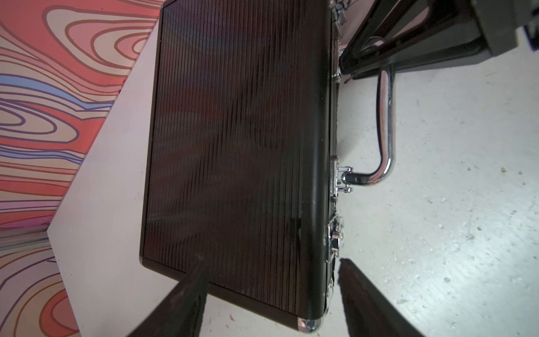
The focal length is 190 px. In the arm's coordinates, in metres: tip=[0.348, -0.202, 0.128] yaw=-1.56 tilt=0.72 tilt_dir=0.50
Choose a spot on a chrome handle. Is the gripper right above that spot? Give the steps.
Chrome handle: at (352, 178)
Going straight down, the gripper lands at: (291, 251)
Offset right in the image ~ 0.044 m
Offset up in the image ~ 0.049 m
Image right, in the arm's axes = (cos(yaw), sin(yaw)) = (cos(-1.56), sin(-1.56)) = (0.011, -1.000)
Image up, in the arm's axes = (-sin(yaw), cos(yaw)) = (1.000, 0.011)
Move = offset right * image right + offset up * image up = 0.044 * (0.011, -1.000) + 0.049 * (1.000, 0.011) = (0.049, -0.043) m
New position = tip + move = (0.348, -0.202) + (0.049, -0.043) = (0.397, -0.245) m
Distance to move = sqrt(0.049**2 + (-0.043)**2) = 0.065 m
Lined up (within 0.02 m)? 0.065 >= 0.02, so no
